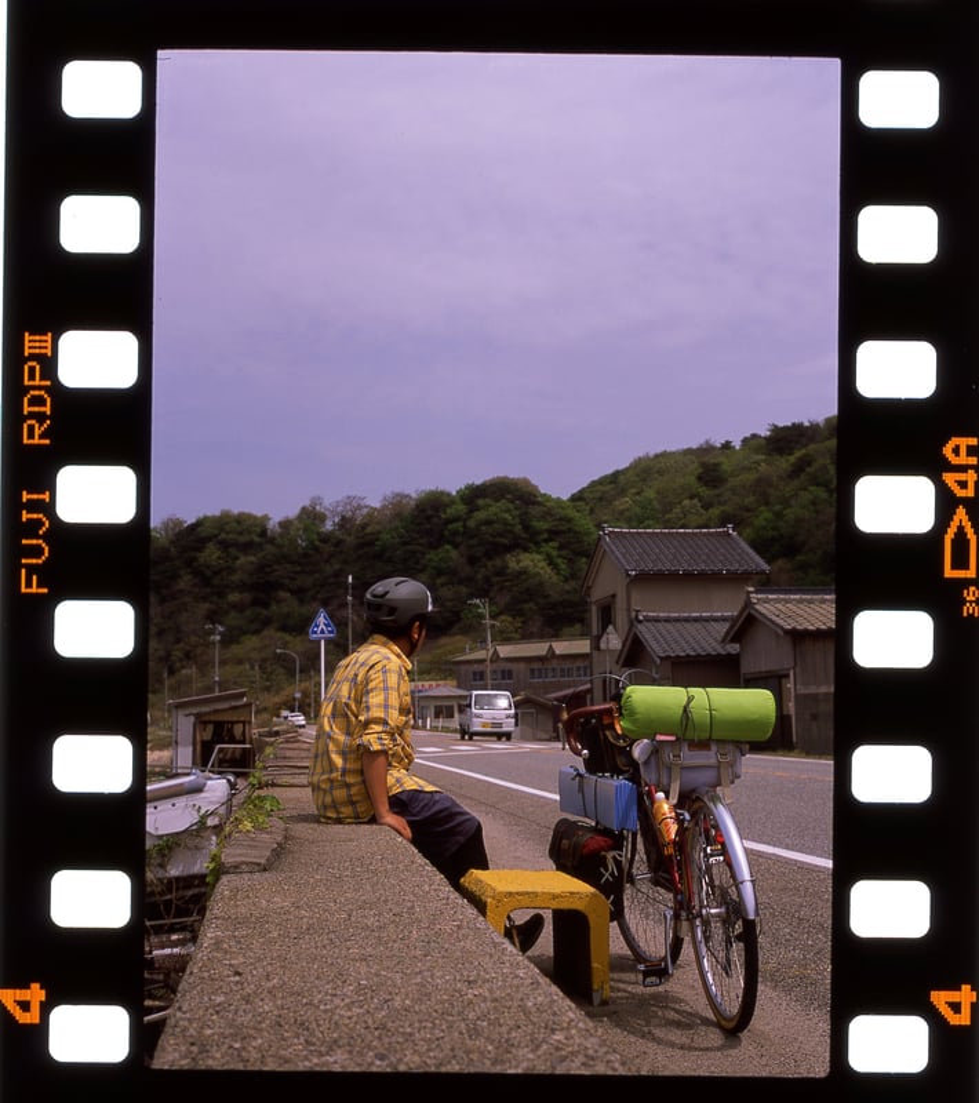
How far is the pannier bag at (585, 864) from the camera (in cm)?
435.5
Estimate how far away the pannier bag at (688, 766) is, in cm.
389.1
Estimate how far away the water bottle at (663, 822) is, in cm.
399.6
